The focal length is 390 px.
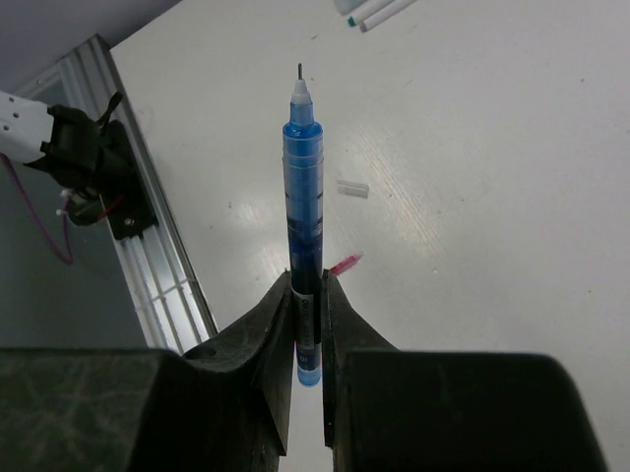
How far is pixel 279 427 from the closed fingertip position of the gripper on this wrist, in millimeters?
77

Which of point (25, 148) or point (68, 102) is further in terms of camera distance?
point (68, 102)

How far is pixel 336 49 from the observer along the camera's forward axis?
56.2 centimetres

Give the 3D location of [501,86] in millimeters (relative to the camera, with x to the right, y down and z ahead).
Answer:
(229, -189, 489)

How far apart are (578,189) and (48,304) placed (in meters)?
0.74

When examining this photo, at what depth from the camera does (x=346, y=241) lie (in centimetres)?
49.3

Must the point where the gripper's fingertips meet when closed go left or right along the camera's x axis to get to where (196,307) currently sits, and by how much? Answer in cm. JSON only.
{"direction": "left", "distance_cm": 16.4}

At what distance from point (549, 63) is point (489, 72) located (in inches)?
2.80

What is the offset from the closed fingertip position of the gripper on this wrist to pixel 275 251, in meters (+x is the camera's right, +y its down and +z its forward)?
(-0.057, 0.004, 0.365)

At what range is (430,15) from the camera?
537mm

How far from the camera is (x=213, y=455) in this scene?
44mm

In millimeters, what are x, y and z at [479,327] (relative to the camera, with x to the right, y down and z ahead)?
(177, 106, 432)

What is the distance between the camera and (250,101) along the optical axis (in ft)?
1.90

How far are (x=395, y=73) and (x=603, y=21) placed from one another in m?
0.26

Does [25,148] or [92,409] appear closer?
[92,409]

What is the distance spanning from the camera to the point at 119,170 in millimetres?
557

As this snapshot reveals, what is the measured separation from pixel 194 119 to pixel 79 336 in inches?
14.35

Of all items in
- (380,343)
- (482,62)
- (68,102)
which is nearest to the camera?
(380,343)

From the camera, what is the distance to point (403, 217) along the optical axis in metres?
0.48

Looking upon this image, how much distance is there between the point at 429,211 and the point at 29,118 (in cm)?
47.8

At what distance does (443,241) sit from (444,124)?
6.07 inches

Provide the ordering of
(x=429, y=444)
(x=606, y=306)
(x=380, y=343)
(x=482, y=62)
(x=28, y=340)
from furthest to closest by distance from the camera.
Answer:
(x=28, y=340) > (x=482, y=62) > (x=606, y=306) > (x=380, y=343) > (x=429, y=444)

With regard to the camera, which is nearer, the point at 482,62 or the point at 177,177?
the point at 482,62

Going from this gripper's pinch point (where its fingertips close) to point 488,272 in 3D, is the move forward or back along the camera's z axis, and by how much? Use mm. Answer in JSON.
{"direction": "forward", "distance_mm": 294}

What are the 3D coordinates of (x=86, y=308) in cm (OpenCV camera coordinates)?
(-34.8, 11.0, 56.4)

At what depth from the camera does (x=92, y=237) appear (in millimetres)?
591

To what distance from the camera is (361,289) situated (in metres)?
0.47
